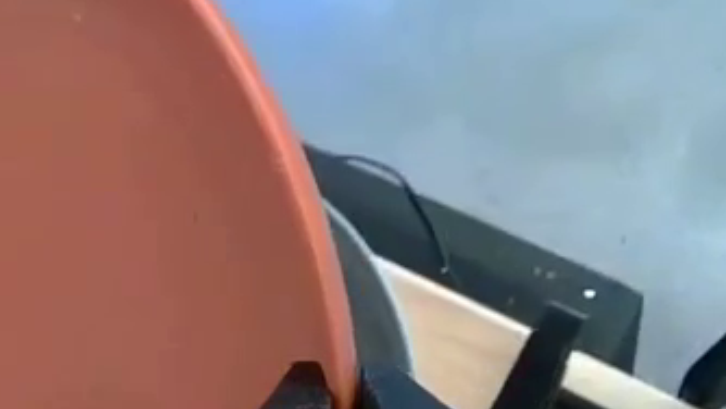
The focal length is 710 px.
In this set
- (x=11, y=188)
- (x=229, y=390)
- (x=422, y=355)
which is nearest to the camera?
(x=229, y=390)

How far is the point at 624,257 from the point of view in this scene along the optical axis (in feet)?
4.267

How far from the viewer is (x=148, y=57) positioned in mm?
126

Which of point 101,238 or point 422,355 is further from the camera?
point 422,355

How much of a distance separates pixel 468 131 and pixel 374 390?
1.405 metres

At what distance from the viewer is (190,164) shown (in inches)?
4.91

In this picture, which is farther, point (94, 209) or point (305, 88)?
point (305, 88)

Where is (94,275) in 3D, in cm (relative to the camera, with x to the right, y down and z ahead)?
(-5.6, 1.5, 14.0)

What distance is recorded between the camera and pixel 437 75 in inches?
60.85

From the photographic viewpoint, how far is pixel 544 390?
192 mm

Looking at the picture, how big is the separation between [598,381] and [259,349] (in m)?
0.268

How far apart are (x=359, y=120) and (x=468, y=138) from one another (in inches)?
9.04

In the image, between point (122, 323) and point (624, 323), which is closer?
point (122, 323)

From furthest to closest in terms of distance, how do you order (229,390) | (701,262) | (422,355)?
1. (701,262)
2. (422,355)
3. (229,390)

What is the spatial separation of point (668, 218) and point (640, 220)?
0.150ft

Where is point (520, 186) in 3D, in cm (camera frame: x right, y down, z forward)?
(29.3, -3.1, 139.8)

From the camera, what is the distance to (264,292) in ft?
0.385

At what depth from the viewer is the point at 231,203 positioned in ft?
0.394

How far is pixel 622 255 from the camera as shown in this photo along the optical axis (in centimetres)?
130.4

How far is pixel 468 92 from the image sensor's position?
1513 millimetres

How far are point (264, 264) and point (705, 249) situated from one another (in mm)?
1316

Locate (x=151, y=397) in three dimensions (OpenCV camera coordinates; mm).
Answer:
(-42, 39, 135)

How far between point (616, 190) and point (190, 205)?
132.8 centimetres
